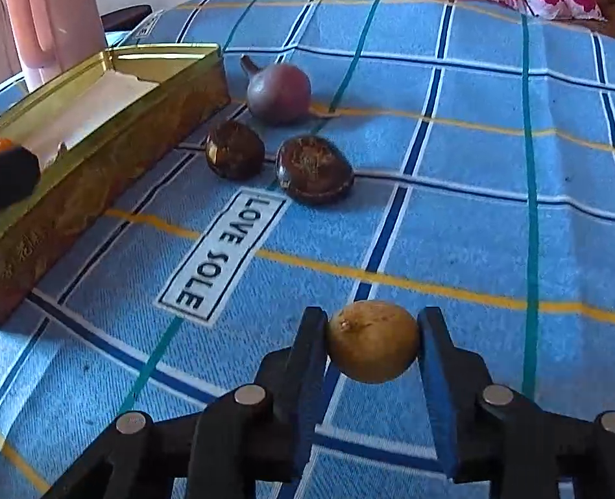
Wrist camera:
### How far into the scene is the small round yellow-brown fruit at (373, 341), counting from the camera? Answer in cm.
Roughly 10.4 centimeters.

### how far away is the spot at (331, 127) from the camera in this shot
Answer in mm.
Roughly 288 millimeters.

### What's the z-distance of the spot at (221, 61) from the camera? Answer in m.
Roughly 0.310 meters.

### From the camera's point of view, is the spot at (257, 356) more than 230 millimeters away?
Nope.

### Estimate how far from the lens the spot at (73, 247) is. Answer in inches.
Roughly 8.9 inches.

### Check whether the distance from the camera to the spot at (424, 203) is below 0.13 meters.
Nope.

